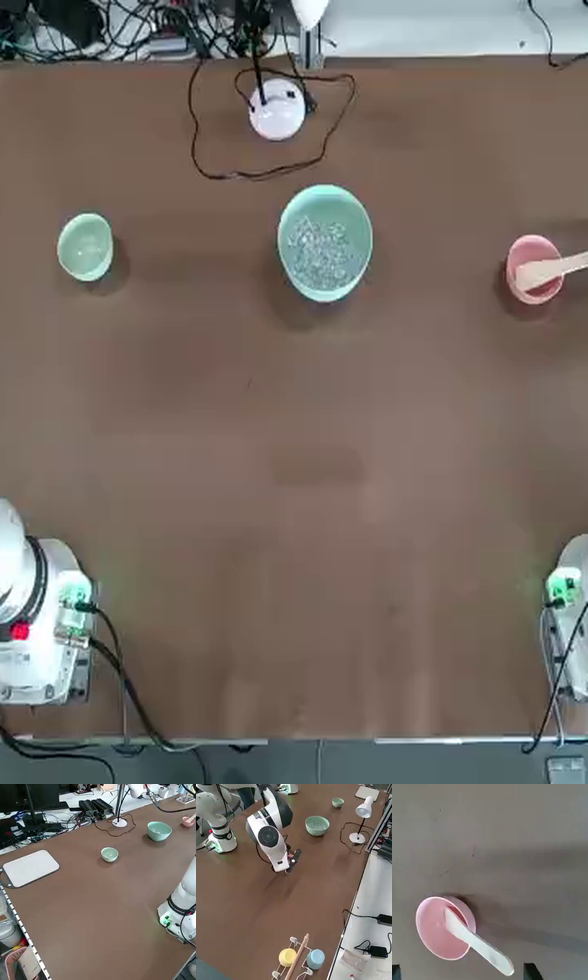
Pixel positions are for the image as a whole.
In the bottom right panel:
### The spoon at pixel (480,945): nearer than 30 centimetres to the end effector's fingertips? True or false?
True.

